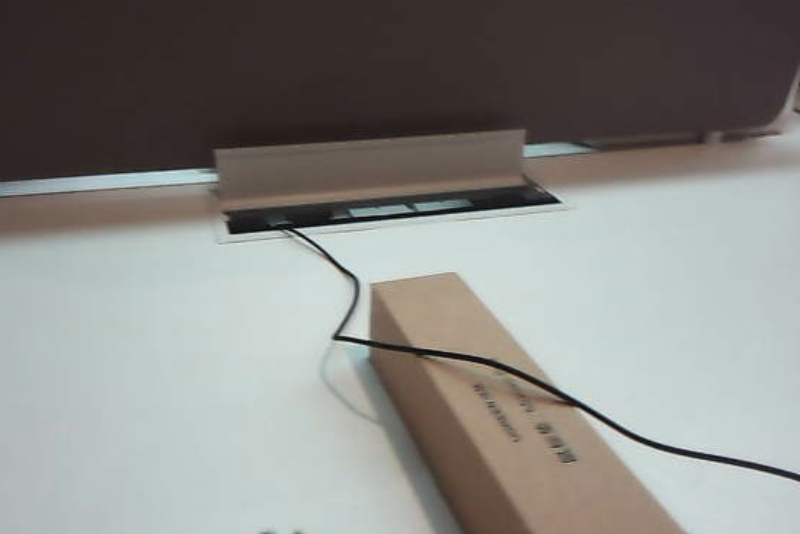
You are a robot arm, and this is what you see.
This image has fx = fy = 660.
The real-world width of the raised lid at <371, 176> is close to 0.066 m.
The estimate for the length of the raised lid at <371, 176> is 0.371 m.
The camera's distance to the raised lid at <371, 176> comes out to 0.780 m.
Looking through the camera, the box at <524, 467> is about 0.319 m away.
